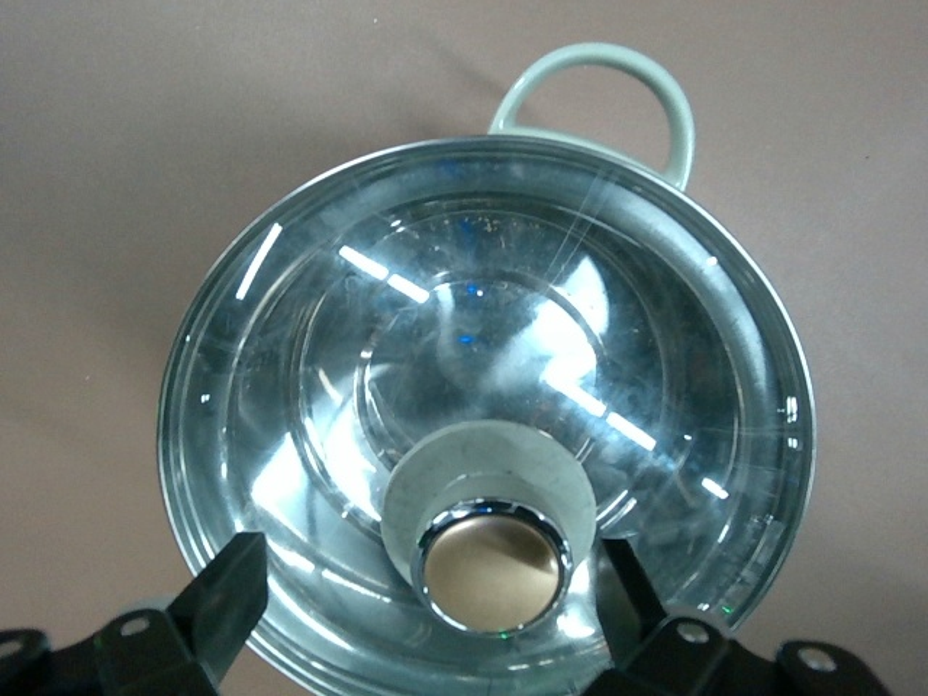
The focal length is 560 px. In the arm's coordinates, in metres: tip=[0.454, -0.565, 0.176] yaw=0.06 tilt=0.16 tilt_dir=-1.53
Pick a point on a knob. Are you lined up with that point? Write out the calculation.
Knob: at (492, 557)
Going straight down, the gripper lands at: (433, 566)
Error right in the image: about 0.017 m
Error up in the image: about 0.013 m
Image right, in the arm's axes = (cos(yaw), sin(yaw)) = (cos(0.06), sin(0.06)) = (0.998, 0.060)
Image up, in the arm's axes = (-sin(yaw), cos(yaw)) = (-0.060, 0.998)
Move = error right * image right + error up * image up = 0.017 * (0.998, 0.060) + 0.013 * (-0.060, 0.998) = (0.016, 0.014) m
Target = tip + move = (0.454, -0.565) + (0.016, 0.014) = (0.470, -0.551) m
Length of the move = sqrt(0.016^2 + 0.014^2) = 0.021 m
Lined up (within 0.02 m)? 0.021 >= 0.02, so no
